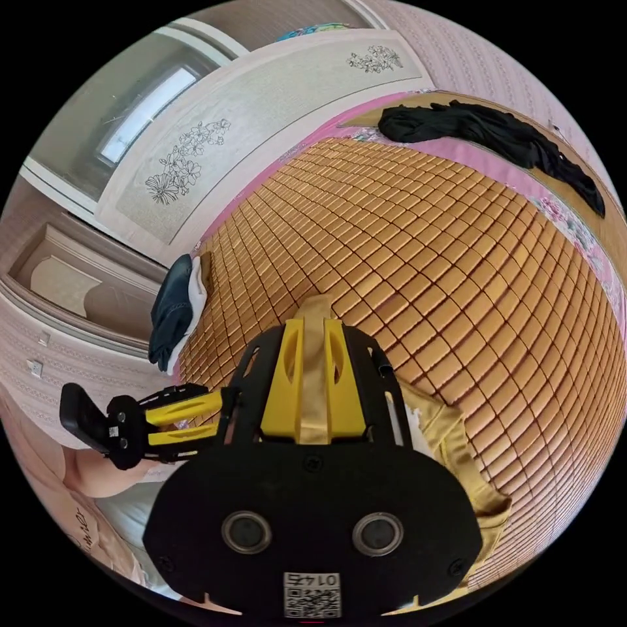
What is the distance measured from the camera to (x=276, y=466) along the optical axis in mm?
43

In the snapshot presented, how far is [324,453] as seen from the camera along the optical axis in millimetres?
47

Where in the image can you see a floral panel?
[261, 137]
